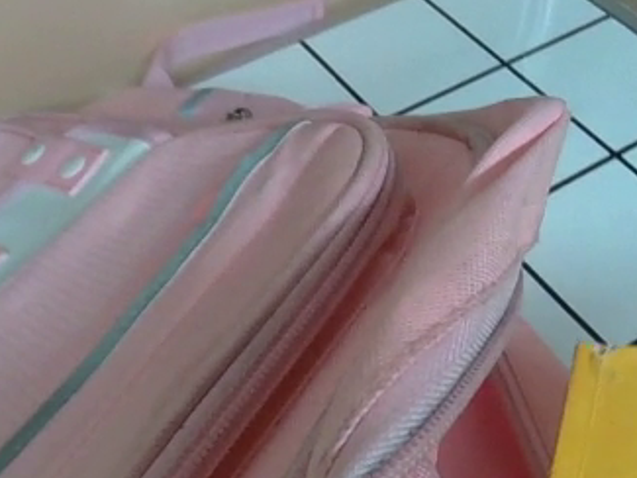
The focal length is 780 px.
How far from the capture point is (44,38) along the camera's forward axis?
46.9 cm

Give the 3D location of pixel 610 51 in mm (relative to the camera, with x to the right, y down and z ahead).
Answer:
(195, -125, 527)

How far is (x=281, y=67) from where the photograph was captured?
0.524 metres

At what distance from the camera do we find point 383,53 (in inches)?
20.91

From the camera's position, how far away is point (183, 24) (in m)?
0.519

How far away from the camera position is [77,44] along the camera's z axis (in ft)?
1.588

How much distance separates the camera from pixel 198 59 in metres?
0.528

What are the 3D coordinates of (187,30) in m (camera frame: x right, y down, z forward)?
(-0.088, -0.139, 0.523)

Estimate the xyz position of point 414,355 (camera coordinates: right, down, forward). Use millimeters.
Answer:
(12, 15, 100)

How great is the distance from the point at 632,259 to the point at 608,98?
12.8cm

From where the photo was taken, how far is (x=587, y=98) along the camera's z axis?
0.499 meters

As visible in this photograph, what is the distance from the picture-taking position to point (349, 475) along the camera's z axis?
0.086 meters

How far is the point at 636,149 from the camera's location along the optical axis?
47.1cm

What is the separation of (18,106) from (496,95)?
0.995 ft
